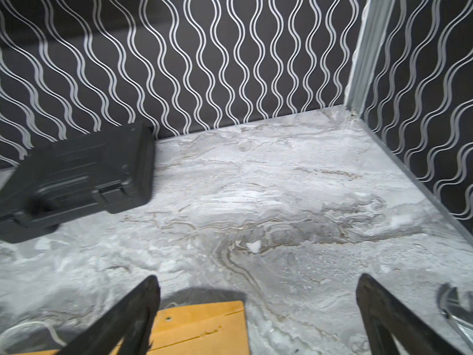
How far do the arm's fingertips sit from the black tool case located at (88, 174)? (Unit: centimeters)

Approx. 39.4 cm.

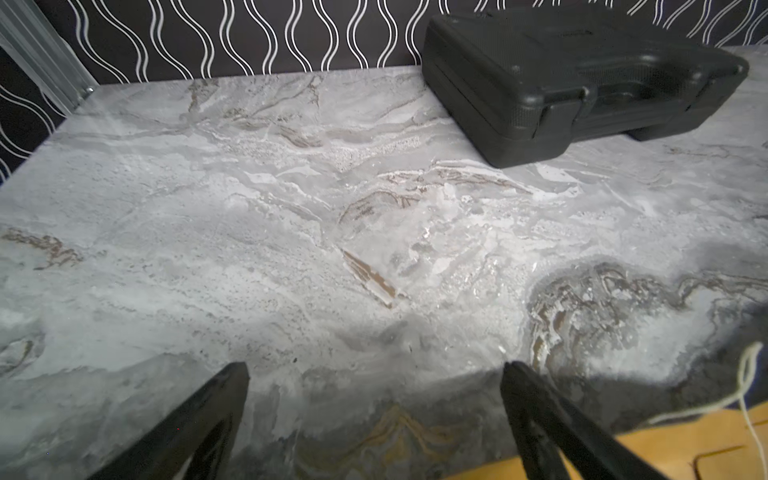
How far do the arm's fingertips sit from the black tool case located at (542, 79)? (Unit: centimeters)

Approx. 22.5 cm.

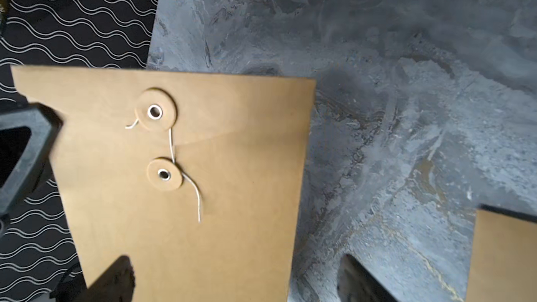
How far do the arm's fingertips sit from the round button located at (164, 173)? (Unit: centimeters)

Approx. 8.7 cm.

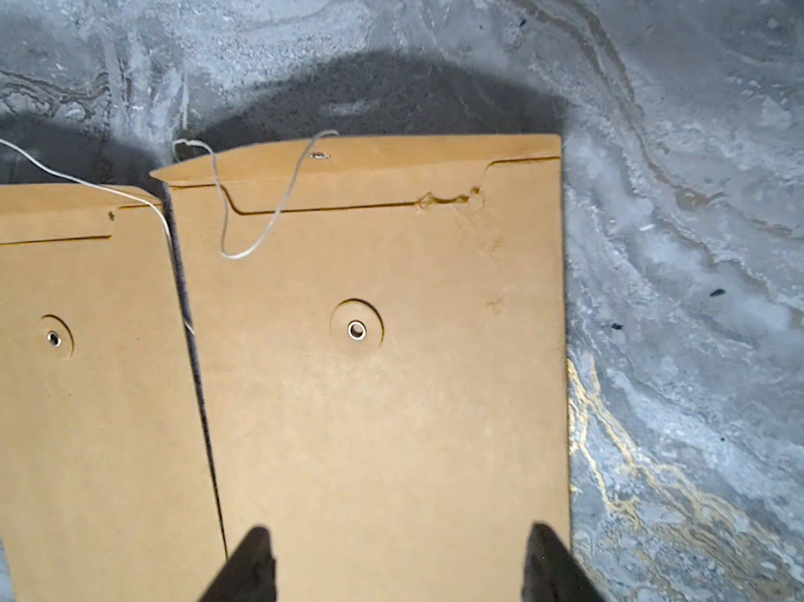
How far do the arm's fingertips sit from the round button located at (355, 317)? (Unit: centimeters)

Approx. 13.8 cm.

